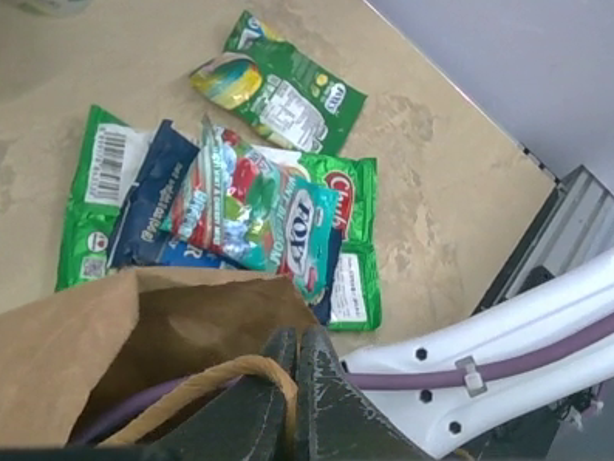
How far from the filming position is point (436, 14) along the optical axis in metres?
0.802

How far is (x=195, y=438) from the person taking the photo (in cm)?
8.0

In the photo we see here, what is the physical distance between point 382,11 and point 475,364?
69.6 cm

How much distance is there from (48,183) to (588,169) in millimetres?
668

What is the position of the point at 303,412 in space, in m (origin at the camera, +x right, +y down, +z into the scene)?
(0.000, 0.027, 0.090)

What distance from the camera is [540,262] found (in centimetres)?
71.2

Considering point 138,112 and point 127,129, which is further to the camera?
point 138,112

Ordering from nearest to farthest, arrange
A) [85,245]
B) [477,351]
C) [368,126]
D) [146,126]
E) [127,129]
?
[477,351] < [85,245] < [127,129] < [146,126] < [368,126]

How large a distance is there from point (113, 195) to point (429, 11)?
19.88 inches

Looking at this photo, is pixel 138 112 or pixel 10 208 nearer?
pixel 10 208

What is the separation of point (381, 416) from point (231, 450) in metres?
0.024

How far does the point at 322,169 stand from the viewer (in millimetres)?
629

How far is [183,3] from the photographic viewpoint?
2.241 ft

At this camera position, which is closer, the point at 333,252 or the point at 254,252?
the point at 254,252

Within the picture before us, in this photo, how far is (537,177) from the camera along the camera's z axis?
787mm

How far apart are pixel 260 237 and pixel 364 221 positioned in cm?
14.3

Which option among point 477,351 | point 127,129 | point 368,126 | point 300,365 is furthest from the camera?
point 368,126

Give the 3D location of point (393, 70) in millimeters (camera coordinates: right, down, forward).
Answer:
(111, -204, 766)

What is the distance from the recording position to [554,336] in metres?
0.249

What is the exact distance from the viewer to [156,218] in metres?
0.503

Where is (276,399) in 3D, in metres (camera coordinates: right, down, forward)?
(-0.005, 0.027, 0.095)

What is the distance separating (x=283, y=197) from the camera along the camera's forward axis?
566 millimetres

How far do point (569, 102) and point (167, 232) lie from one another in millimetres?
549
